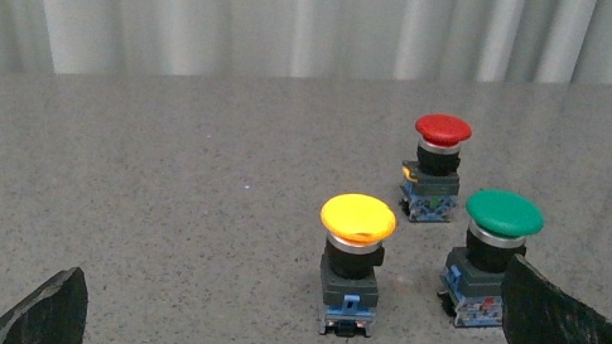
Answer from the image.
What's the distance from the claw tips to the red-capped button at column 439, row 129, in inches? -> Roughly 11.7 in.
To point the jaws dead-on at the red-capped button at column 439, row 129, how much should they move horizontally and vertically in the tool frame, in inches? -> In the gripper frame, pointing the fingers straight at the red-capped button at column 439, row 129 calls for a shift of 5.3 in right and 3.3 in down.
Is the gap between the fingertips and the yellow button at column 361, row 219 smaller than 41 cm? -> Yep
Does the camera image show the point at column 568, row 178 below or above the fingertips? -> The point at column 568, row 178 appears above the fingertips in the camera image.
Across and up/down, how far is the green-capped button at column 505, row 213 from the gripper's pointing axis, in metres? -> It's 0.136 m right and 0.085 m down in the gripper's frame.
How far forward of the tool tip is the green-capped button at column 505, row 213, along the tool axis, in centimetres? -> I'd say 14.7 cm.
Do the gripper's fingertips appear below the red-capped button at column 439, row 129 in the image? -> Yep.
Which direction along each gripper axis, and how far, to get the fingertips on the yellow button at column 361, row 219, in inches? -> The fingertips will meet the yellow button at column 361, row 219 after a gripper-frame move of 2.2 in right, 3.3 in down and 5.4 in forward.
